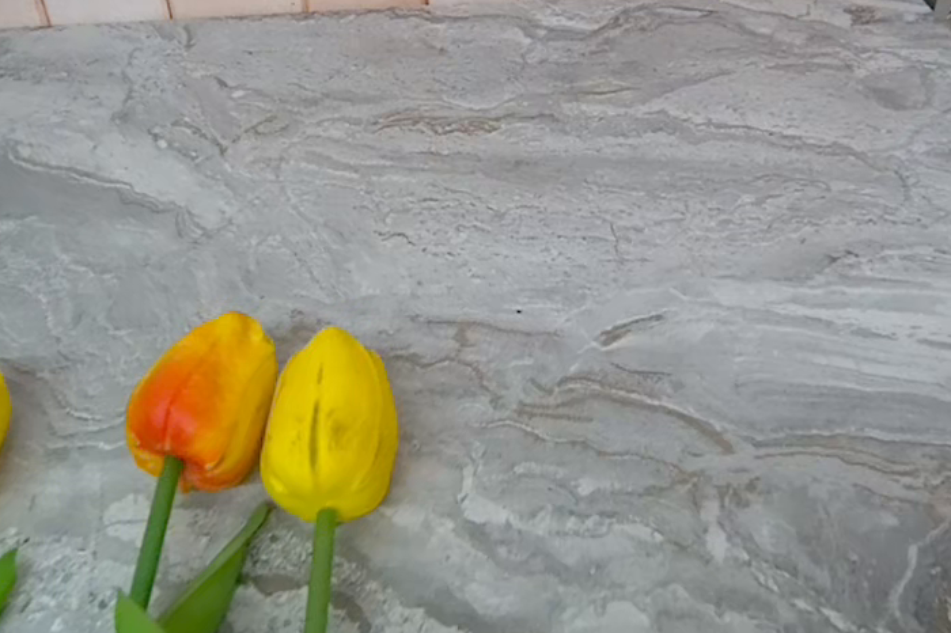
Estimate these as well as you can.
(1) Not the length, the width: how wide is the yellow tulip at (330, 440)?
[A] 32 mm
[B] 14 mm
[C] 49 mm
[D] 21 mm
Solution: A
(2) How far does the camera sit from the yellow tulip at (330, 440)?
[A] 55 mm
[B] 221 mm
[C] 445 mm
[D] 110 mm
Solution: B
